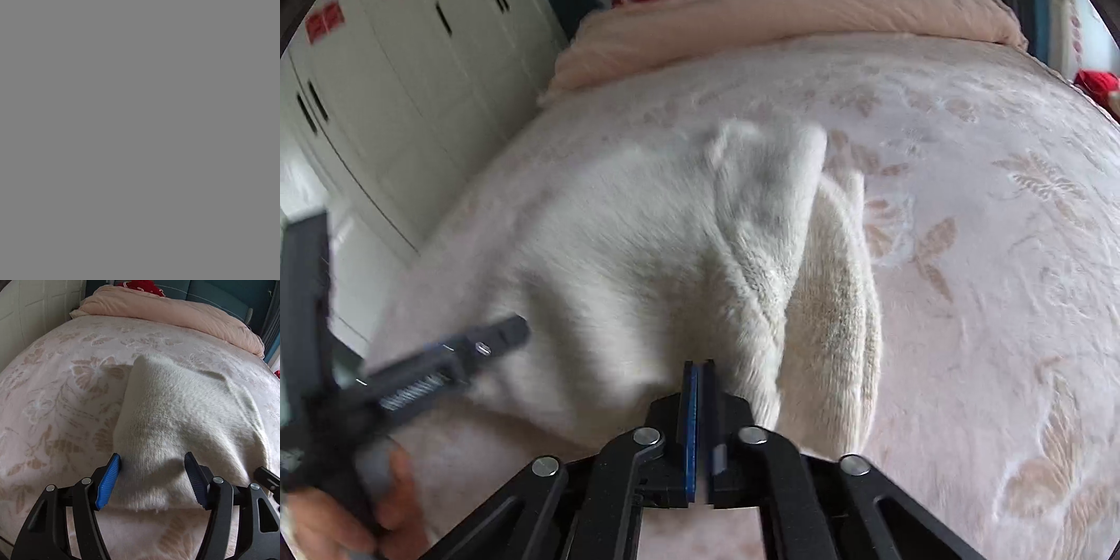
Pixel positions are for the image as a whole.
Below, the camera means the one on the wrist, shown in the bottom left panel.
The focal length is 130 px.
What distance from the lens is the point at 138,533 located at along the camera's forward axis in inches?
4.10

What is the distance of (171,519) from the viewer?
0.116 meters

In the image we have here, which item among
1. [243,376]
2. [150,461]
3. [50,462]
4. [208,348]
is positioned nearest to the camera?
[150,461]

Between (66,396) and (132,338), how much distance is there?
0.312 metres

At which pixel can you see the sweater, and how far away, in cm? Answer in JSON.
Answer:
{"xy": [180, 417], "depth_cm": 12.5}

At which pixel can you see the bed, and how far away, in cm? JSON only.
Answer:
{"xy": [44, 400], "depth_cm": 18.9}

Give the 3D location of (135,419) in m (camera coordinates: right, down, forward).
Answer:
(-0.004, -0.001, 0.130)

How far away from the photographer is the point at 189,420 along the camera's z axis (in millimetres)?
124

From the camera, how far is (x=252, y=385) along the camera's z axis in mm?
361

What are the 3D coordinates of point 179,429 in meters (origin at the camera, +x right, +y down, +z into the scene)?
(0.037, 0.008, 0.120)

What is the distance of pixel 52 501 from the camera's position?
51mm

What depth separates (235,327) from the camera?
28.32 inches

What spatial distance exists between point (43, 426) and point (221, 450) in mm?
234

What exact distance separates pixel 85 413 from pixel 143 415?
10.4cm

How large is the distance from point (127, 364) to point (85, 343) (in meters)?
0.184

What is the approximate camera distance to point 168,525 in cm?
11.2

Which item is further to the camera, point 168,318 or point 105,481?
point 168,318

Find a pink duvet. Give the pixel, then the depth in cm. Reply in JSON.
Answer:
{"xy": [173, 312], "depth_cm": 58.7}

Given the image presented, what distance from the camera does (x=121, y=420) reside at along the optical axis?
144 mm

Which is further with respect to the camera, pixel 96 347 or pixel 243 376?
pixel 243 376
